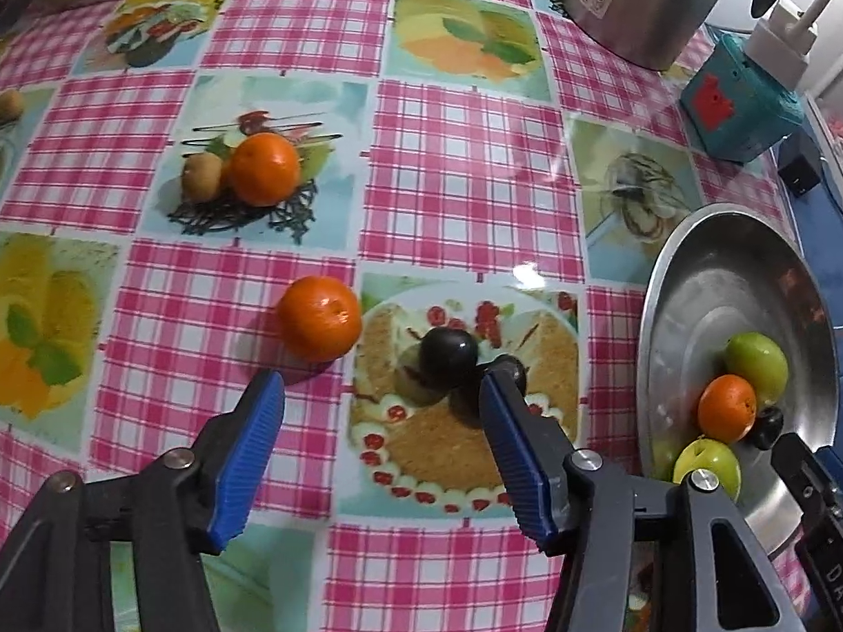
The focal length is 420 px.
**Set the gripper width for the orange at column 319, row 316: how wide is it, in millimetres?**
Something like 34 millimetres.

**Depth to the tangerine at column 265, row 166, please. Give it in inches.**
Its depth is about 7.4 inches.

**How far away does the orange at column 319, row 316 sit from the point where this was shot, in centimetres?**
It's roughly 16.5 centimetres from the lens.

